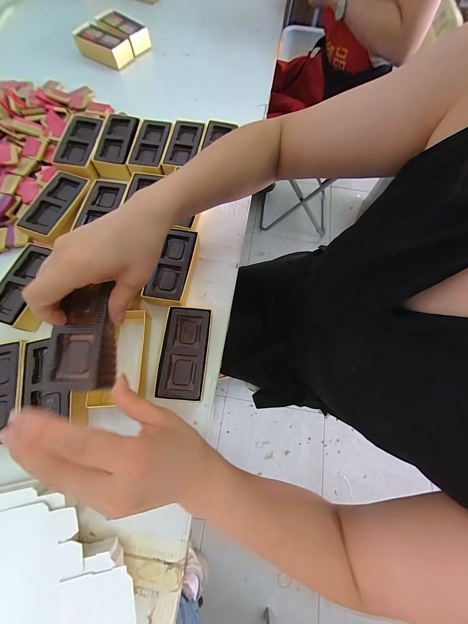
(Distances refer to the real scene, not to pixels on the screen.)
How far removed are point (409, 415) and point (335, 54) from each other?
0.985 metres

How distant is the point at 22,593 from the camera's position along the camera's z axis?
7.67 inches

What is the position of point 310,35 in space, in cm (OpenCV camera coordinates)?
(43.2, -157.2, 117.8)

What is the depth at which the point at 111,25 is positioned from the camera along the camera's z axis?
449 millimetres

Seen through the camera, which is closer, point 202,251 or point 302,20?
point 202,251

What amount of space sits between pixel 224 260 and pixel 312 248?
3.528 ft

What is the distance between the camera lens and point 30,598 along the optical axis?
0.636 feet

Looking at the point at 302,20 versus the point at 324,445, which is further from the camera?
the point at 302,20

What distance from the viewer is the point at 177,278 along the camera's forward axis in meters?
0.298

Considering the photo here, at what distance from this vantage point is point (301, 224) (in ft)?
3.921

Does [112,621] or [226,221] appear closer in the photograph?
[112,621]

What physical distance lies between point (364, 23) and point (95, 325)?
955mm

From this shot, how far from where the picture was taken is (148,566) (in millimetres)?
218

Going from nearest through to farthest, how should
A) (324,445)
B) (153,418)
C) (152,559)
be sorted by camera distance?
1. (153,418)
2. (152,559)
3. (324,445)

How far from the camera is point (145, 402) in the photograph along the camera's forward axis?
0.619 feet

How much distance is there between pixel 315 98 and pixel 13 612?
4.558 feet

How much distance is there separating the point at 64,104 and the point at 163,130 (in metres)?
0.217

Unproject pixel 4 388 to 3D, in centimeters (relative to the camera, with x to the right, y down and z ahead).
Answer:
(-26.9, 9.0, 24.3)

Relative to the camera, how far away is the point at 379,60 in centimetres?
59.8

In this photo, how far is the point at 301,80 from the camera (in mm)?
724

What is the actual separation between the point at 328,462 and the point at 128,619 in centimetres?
93.1

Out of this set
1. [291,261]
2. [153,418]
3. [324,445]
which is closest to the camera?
[153,418]

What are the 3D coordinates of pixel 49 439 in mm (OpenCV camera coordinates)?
(-112, 77, 126)
